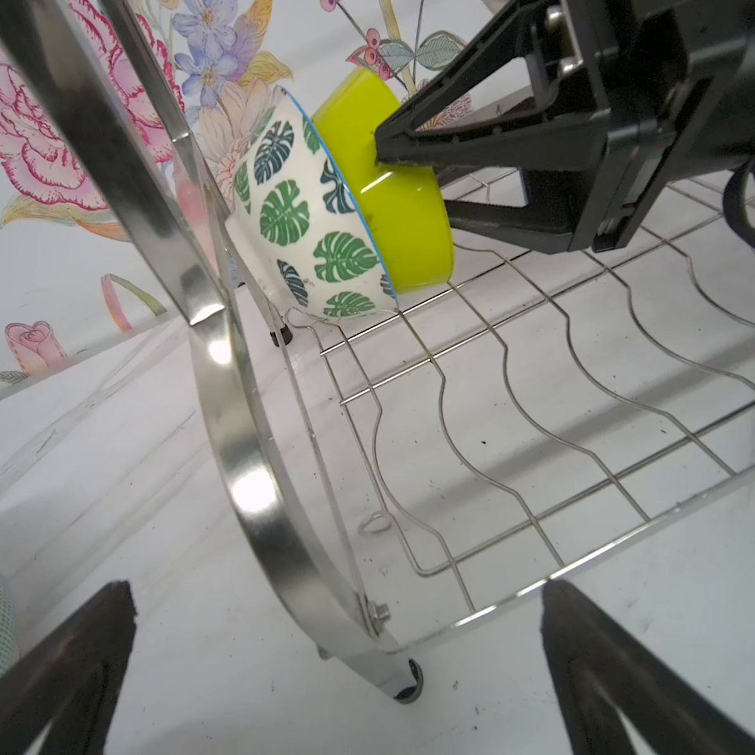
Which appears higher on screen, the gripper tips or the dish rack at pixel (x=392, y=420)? In the frame, the dish rack at pixel (x=392, y=420) appears higher than the gripper tips.
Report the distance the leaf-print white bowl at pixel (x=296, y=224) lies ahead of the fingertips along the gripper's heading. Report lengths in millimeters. The leaf-print white bowl at pixel (x=296, y=224) is 128 millimeters ahead.
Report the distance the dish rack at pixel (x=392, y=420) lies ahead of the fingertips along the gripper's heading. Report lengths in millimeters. The dish rack at pixel (x=392, y=420) is 162 millimeters ahead.
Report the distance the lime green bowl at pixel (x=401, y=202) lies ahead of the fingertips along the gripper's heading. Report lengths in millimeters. The lime green bowl at pixel (x=401, y=202) is 134 millimeters ahead.
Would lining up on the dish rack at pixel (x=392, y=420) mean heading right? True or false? True.
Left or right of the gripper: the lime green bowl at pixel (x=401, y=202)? Easy: right.
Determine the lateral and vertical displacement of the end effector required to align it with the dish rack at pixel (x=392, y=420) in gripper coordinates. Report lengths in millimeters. The in-plane displacement from the gripper axis to the dish rack at pixel (x=392, y=420) amounts to 37 millimeters right and 59 millimeters down.
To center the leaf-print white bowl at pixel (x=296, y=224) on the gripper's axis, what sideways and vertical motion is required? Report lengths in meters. In the gripper's own frame, pointing the fingers straight at the leaf-print white bowl at pixel (x=296, y=224) calls for a shift of 0.016 meters left and 0.057 meters up.
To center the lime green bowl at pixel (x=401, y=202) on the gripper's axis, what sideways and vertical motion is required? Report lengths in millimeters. The alignment correction needed for the lime green bowl at pixel (x=401, y=202) in gripper coordinates is 30 millimeters right and 65 millimeters up.
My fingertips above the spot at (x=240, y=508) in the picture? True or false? False.
